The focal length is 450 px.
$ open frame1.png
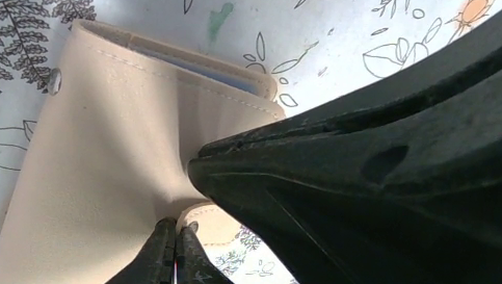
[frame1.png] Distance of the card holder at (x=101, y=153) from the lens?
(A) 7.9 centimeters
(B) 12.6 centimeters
B
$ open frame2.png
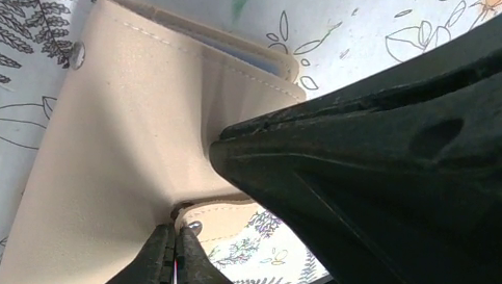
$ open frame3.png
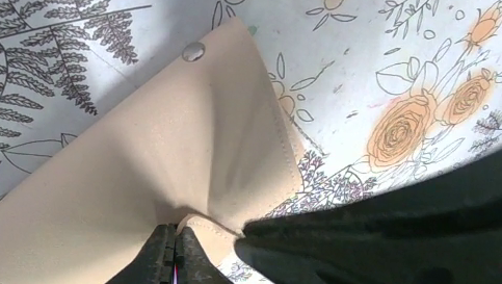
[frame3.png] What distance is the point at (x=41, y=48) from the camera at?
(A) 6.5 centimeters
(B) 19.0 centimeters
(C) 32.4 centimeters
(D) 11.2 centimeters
D
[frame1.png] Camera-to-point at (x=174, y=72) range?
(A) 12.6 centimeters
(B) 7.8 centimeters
A
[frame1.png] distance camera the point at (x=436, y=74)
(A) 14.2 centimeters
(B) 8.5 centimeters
B
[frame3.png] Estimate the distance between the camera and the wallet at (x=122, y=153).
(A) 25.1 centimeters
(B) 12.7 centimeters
B
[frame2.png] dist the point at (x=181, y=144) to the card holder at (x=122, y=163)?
1.9 centimeters
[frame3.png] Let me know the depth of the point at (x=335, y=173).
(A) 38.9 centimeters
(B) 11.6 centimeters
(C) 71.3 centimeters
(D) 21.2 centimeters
D
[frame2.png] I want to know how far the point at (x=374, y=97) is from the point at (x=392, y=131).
1.5 centimeters
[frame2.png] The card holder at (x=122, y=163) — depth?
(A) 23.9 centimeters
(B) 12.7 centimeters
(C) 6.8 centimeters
B
